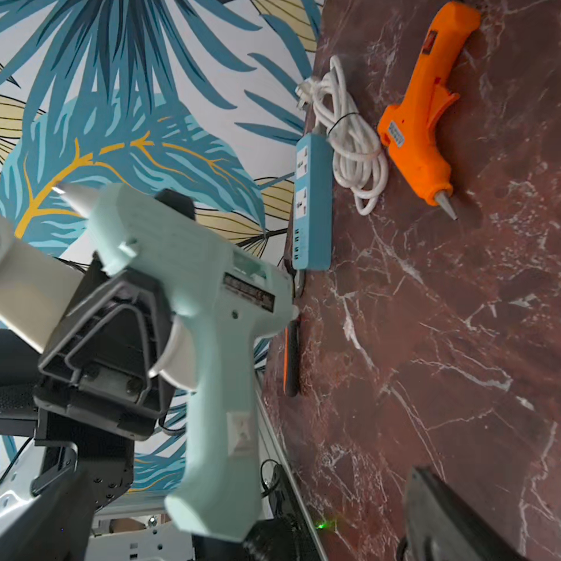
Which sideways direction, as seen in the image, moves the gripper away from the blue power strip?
left
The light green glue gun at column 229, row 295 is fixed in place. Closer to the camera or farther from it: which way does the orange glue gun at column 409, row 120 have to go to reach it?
closer
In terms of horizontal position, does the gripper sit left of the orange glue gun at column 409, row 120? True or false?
true
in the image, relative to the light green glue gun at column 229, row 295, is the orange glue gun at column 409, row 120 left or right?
right
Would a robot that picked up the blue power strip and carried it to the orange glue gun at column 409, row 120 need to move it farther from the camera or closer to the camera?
closer
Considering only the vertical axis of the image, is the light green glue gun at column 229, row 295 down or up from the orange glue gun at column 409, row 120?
down
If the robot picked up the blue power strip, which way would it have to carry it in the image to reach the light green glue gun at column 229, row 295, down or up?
down
